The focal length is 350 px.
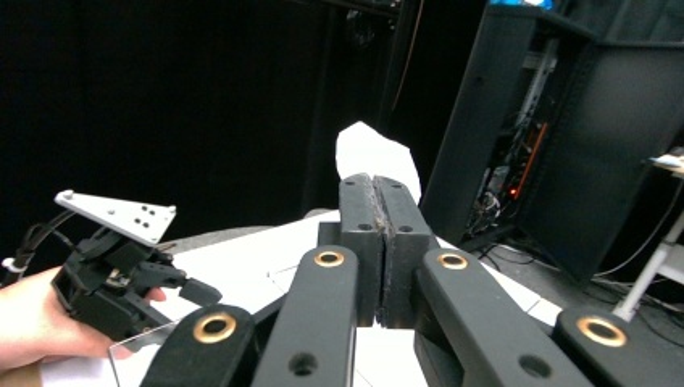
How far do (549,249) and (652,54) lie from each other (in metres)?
0.926

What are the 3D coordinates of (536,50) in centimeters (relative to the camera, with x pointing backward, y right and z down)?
(-176.5, 98.9, -72.3)

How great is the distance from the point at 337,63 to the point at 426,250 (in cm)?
141.5

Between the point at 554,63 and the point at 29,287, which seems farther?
the point at 554,63

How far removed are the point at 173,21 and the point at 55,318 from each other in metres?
0.955

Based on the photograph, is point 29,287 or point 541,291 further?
point 541,291

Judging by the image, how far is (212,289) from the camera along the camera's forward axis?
13.99 inches

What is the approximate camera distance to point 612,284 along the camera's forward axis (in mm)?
1759

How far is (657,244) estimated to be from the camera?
1.612 meters

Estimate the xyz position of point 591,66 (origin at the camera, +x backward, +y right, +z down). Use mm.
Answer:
(-1650, 1186, -600)

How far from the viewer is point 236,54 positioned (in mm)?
1127

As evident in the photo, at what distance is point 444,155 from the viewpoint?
5.276 ft

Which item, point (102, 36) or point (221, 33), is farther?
point (221, 33)

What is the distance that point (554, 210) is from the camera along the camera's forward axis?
68.88 inches

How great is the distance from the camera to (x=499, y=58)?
4.634 feet

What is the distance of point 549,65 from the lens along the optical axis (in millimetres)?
1812

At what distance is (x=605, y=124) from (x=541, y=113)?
38.2 cm

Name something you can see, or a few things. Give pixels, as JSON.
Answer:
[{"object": "tea bag", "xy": [375, 153]}]
